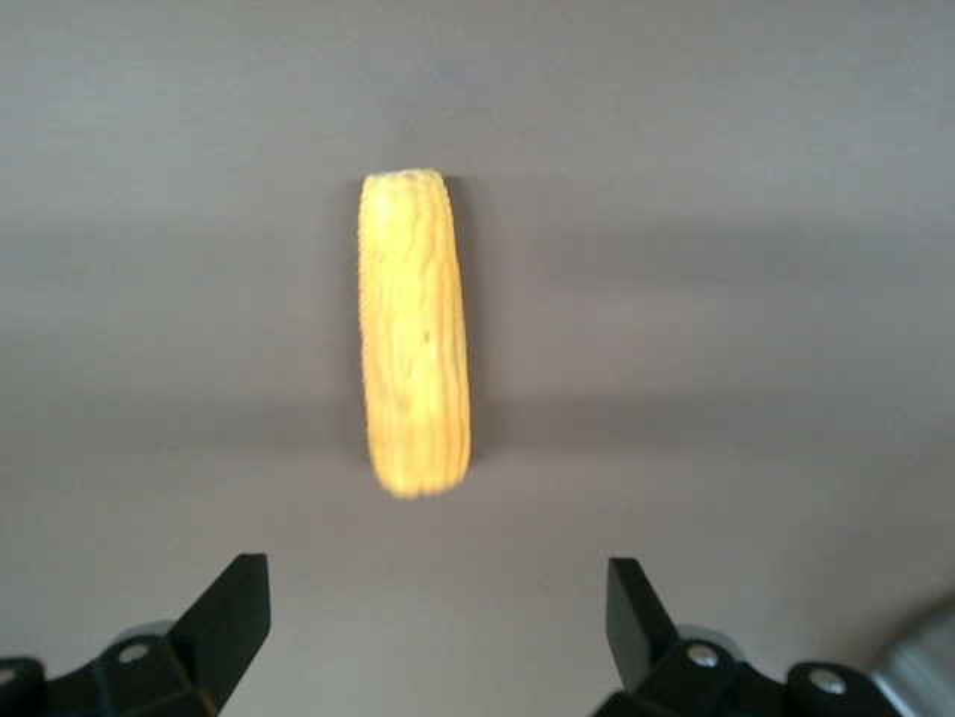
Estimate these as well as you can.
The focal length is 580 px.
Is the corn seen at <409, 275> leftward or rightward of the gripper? left
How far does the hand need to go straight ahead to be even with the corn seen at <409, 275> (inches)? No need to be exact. 4
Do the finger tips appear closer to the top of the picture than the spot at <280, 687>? yes
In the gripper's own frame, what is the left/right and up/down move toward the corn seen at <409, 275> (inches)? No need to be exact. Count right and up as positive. (-1, 3)
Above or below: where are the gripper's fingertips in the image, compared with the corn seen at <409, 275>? below
